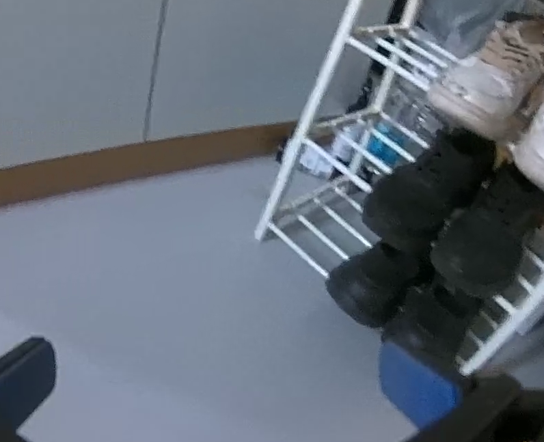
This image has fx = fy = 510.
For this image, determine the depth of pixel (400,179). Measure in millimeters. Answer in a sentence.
I'd estimate 634 millimetres.
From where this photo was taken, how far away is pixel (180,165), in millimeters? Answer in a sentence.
The depth is 943 millimetres.
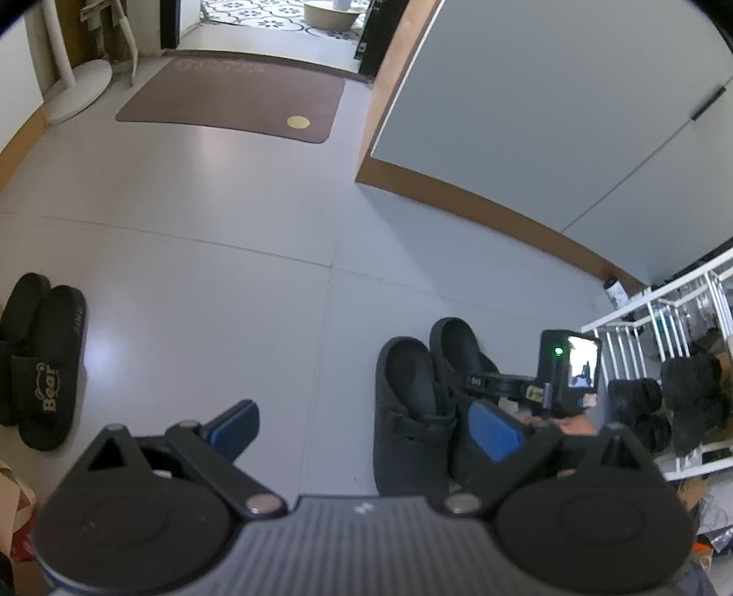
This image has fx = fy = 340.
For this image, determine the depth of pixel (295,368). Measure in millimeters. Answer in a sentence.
I'd estimate 525 millimetres.
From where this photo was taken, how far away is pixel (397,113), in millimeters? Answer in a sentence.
The depth is 513 millimetres.
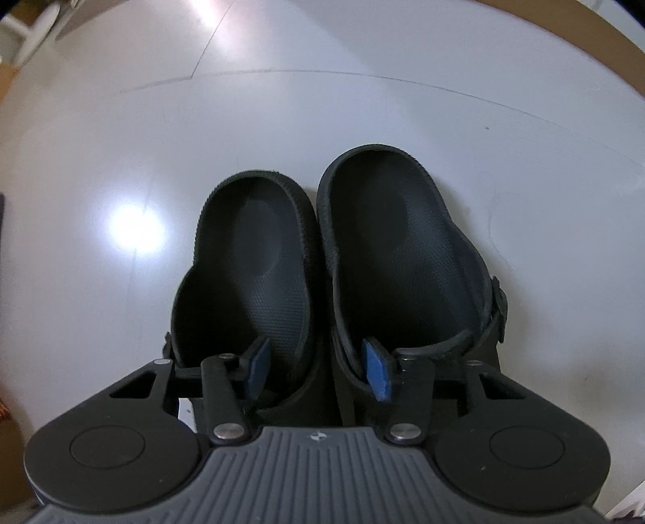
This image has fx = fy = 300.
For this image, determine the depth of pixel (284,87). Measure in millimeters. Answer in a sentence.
I'd estimate 280 millimetres.
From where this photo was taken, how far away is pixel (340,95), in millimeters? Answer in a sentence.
The depth is 273 millimetres.
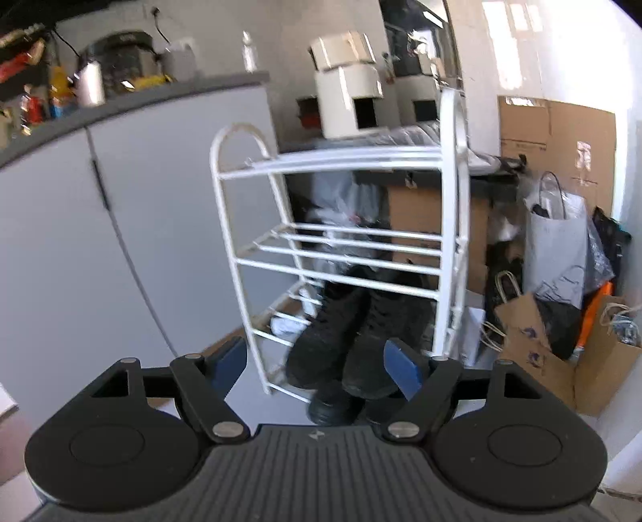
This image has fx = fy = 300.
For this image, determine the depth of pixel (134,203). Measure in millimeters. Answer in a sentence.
I'd estimate 562 millimetres.
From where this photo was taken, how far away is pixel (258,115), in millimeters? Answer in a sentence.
The depth is 735 millimetres.
